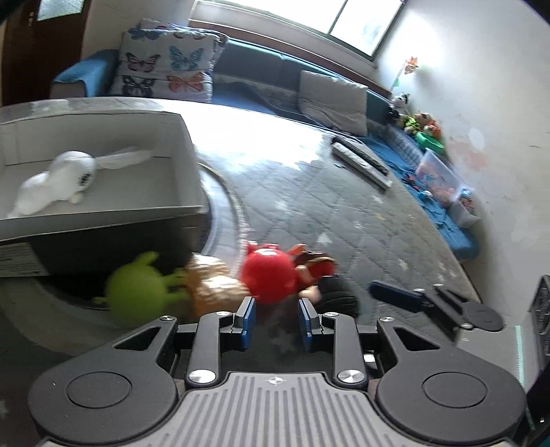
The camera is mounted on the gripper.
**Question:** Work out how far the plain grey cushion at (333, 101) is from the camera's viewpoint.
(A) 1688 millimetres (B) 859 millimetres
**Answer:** A

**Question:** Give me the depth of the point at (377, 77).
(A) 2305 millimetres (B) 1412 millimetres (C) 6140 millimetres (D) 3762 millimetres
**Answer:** A

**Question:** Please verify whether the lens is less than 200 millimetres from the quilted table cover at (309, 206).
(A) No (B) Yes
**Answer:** A

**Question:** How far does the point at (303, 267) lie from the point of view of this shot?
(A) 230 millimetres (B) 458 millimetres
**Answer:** A

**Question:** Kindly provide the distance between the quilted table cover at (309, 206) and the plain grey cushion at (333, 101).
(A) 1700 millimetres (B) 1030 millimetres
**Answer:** A

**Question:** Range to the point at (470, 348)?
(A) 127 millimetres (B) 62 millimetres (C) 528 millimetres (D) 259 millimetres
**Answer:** A

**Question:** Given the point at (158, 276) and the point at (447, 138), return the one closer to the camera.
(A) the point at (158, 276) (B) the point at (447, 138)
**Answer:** A

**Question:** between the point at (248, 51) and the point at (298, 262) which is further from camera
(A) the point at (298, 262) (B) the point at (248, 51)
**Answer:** B

